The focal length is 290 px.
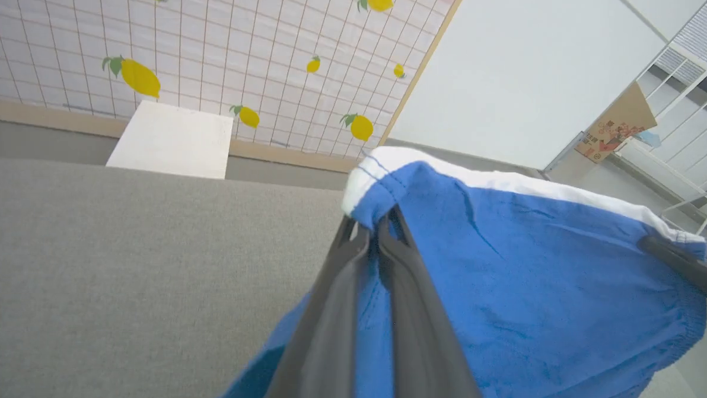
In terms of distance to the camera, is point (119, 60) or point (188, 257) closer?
point (188, 257)

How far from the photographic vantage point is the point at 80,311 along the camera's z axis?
9.18 inches

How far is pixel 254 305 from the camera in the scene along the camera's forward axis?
0.285 meters

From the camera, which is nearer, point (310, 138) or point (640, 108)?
point (310, 138)

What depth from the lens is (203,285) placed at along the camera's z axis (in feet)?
0.921

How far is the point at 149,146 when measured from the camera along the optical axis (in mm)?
643

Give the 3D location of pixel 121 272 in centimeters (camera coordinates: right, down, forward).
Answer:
(-20.8, 6.6, 26.3)

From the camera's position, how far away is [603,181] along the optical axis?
2311 millimetres

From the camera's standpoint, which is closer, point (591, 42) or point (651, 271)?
point (651, 271)

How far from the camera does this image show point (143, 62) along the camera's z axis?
658 millimetres

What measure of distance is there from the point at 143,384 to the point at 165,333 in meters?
0.038

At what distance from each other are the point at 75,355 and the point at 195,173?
0.471 metres

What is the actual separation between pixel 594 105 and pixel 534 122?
31.1 centimetres

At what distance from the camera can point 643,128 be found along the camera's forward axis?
86.02 inches

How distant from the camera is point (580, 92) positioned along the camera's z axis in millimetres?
1230

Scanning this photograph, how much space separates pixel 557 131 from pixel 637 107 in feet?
4.712

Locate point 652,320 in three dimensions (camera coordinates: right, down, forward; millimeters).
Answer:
(208, 85, 191)
